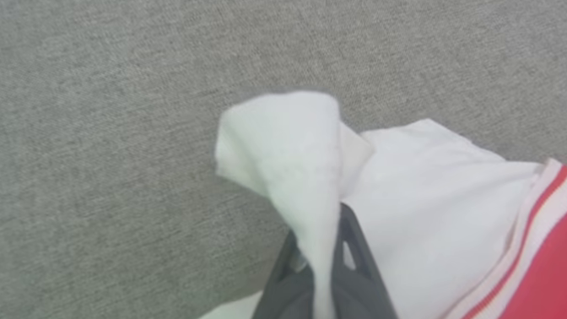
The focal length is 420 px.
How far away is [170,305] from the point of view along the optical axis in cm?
14.2

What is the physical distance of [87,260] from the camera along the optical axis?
0.146 meters

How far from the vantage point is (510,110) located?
0.181m

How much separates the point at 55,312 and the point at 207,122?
0.082 metres

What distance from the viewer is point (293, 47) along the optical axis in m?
0.182

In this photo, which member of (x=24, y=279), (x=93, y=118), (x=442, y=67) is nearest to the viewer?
(x=24, y=279)

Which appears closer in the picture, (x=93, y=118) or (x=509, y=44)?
(x=93, y=118)

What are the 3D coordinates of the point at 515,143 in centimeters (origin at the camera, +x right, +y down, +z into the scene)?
(10.4, -0.8, 17.5)

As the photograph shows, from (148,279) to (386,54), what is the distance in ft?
0.435

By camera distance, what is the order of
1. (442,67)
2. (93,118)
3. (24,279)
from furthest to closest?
(442,67) > (93,118) > (24,279)

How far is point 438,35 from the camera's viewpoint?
191 millimetres

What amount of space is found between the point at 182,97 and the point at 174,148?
0.86 inches

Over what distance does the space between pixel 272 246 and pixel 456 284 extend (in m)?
0.066

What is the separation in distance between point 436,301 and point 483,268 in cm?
2.2

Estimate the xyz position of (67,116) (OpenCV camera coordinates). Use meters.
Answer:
(-0.078, -0.015, 0.164)

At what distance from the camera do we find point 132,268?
146 millimetres

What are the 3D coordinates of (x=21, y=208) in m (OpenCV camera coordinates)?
(-0.088, 0.017, 0.151)

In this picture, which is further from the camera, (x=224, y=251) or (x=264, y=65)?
(x=264, y=65)

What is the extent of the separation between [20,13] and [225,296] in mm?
138

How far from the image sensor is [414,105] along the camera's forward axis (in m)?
0.176

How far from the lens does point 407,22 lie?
19.2 centimetres

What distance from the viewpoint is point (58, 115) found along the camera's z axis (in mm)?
164

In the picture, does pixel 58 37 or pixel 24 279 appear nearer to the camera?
pixel 24 279
